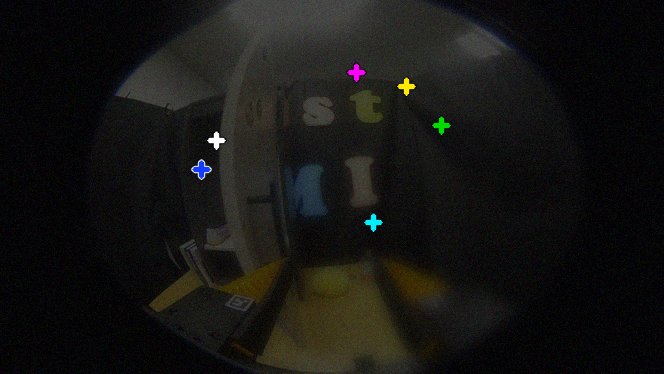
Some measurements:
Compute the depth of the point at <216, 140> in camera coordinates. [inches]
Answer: 24.8 inches.
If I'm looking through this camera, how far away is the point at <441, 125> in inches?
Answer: 25.2 inches.
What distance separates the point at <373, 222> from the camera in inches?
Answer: 35.0 inches.
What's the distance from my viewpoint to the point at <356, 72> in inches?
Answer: 32.0 inches.
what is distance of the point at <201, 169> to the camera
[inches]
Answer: 20.3 inches.
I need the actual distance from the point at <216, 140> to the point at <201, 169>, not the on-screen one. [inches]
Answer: 8.6 inches.
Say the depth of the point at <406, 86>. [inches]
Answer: 29.7 inches.
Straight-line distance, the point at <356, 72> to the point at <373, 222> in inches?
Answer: 42.2 inches.
